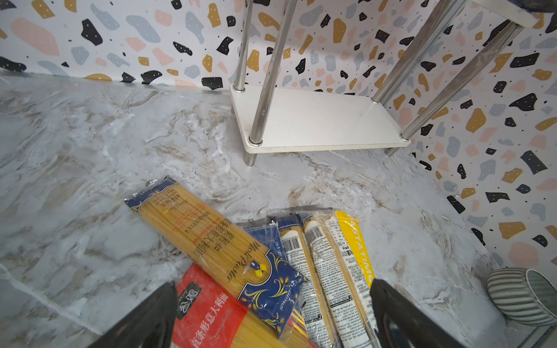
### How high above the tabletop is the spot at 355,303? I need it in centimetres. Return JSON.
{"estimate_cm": 5.8}

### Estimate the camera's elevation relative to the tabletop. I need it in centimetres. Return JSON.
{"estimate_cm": 33.8}

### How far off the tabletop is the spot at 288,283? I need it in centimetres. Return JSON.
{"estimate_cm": 6.1}

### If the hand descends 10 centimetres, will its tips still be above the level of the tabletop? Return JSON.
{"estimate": true}

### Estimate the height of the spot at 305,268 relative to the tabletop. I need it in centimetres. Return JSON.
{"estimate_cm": 3.7}

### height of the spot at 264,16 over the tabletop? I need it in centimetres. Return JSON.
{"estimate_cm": 16.9}

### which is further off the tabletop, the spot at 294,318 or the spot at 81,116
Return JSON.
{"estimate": "spot at 294,318"}

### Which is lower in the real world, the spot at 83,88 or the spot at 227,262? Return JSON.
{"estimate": "spot at 83,88"}

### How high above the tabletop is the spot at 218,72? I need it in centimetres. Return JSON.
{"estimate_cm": 2.8}

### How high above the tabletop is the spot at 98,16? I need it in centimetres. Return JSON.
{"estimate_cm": 10.9}

